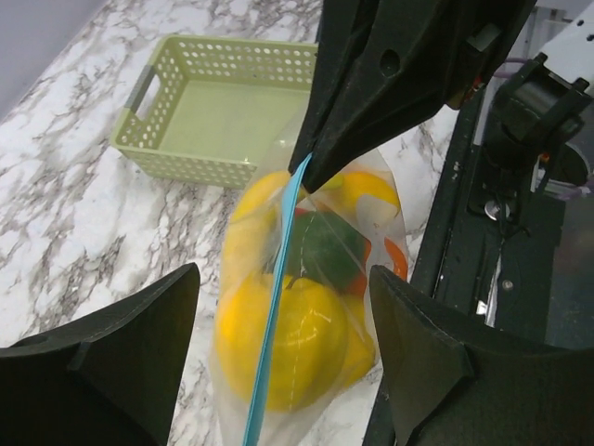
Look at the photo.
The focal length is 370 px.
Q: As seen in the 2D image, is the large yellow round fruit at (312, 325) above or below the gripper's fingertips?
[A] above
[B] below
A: B
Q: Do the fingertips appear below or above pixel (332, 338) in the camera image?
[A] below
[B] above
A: B
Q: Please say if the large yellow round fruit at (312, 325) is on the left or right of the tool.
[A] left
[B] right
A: B
